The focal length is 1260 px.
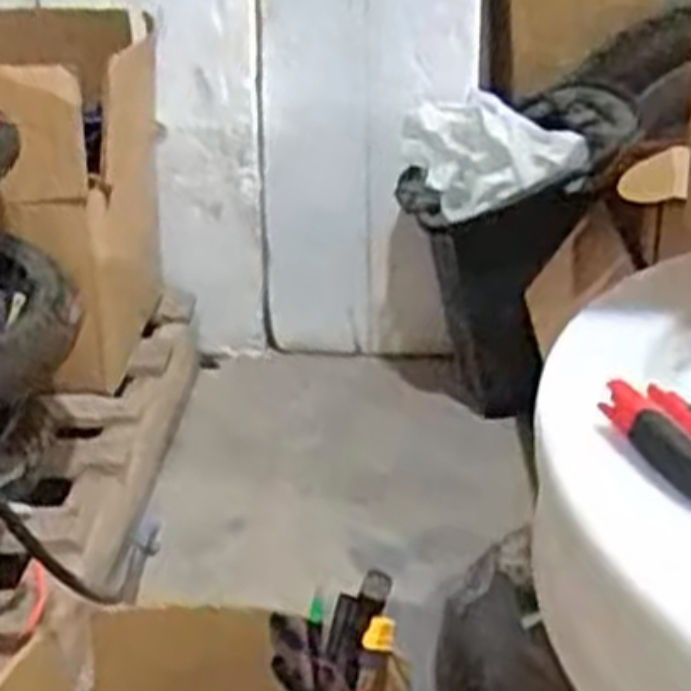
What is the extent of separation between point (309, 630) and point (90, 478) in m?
0.66

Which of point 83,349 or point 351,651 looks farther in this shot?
point 83,349

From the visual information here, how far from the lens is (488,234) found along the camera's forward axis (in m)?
1.46

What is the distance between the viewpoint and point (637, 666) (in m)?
0.43

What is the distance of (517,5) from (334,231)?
1.365ft

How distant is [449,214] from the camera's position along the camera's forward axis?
1.47 meters

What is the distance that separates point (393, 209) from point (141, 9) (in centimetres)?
40.3

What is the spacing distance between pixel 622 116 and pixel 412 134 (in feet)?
0.82

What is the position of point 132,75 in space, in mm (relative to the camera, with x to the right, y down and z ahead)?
(-250, -317, 1446)

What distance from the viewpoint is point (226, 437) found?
1568mm

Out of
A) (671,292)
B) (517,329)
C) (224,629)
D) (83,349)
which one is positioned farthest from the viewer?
(517,329)

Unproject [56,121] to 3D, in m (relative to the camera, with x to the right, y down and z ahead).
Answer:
(-0.310, -0.240, 1.322)

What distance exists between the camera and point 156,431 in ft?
4.95

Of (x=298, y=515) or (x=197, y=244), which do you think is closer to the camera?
(x=298, y=515)

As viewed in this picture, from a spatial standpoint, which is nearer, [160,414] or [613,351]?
[613,351]

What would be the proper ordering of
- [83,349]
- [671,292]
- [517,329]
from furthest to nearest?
1. [517,329]
2. [83,349]
3. [671,292]

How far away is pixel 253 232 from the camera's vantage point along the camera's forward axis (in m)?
1.69

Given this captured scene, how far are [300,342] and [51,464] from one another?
55.1 centimetres

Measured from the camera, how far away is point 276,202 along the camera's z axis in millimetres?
1722

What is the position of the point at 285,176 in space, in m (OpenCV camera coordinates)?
(-0.081, -0.228, 1.685)

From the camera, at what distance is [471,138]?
58.56 inches

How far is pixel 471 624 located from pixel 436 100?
660 mm

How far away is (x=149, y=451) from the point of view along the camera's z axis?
1.48 m
